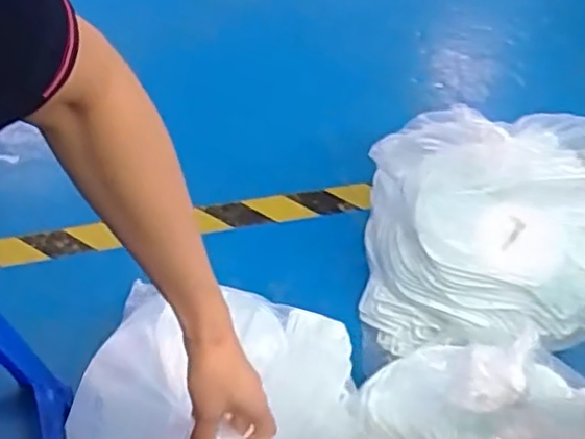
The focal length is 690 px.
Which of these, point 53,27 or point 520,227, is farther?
point 520,227

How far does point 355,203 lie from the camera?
48.30 inches

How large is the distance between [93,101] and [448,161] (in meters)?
0.612

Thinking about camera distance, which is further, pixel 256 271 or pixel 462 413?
pixel 256 271

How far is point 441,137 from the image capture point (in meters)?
0.999

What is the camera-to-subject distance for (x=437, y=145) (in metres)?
0.974

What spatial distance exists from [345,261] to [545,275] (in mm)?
318

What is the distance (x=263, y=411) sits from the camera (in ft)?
1.840

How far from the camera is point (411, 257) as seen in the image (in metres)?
0.993

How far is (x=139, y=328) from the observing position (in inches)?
33.16

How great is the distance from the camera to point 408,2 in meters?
1.621

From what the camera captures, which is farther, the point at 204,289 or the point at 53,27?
the point at 204,289

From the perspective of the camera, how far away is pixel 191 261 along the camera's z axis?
18.68 inches

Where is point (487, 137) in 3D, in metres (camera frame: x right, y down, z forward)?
(0.254, -0.108, 0.935)

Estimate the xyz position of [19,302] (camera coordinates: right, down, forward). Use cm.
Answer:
(-41.5, 12.7, 102.5)

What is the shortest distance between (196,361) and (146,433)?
20.5 cm

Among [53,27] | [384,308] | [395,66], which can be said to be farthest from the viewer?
[395,66]

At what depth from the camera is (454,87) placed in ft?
4.611

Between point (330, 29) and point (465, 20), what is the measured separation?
319 millimetres

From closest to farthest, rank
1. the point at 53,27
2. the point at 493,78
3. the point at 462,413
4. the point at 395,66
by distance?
the point at 53,27
the point at 462,413
the point at 493,78
the point at 395,66

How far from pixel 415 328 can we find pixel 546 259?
0.697ft

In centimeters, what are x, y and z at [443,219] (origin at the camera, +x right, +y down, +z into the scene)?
(19.6, 0.0, 92.9)

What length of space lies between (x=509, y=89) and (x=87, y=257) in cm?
89.2
